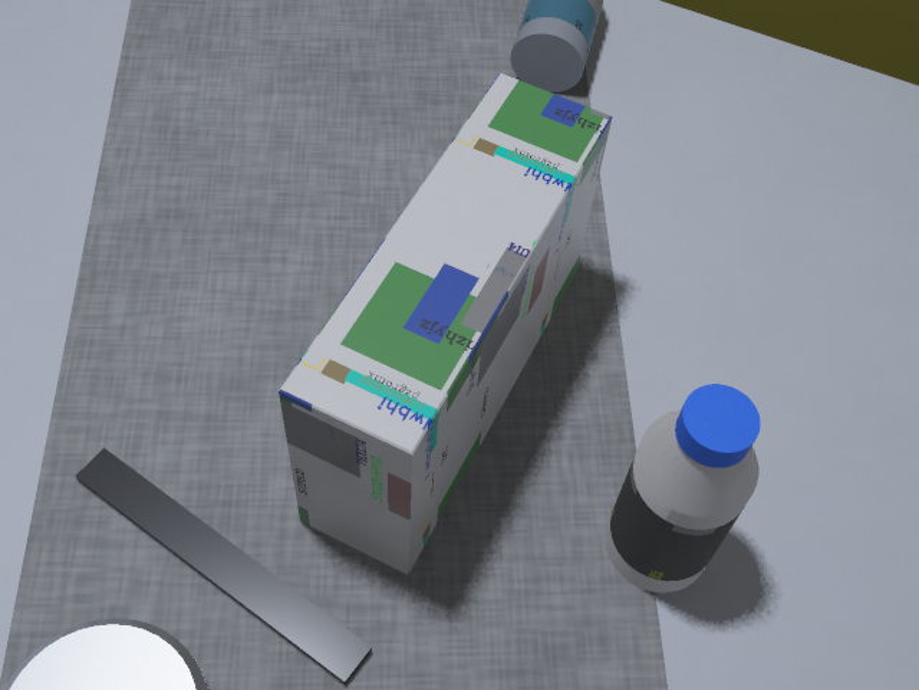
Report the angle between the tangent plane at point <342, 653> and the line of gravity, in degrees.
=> 90
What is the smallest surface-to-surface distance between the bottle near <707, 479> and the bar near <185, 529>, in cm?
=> 11.9
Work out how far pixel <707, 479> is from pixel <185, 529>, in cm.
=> 23.9
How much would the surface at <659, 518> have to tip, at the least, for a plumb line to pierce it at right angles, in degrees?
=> 90
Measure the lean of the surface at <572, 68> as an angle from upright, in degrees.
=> 0
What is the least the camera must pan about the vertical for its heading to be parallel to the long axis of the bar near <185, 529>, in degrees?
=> 59
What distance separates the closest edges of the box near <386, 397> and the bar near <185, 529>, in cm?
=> 2.8
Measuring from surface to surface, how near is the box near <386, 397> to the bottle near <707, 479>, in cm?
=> 7.2
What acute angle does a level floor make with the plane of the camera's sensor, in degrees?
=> 33
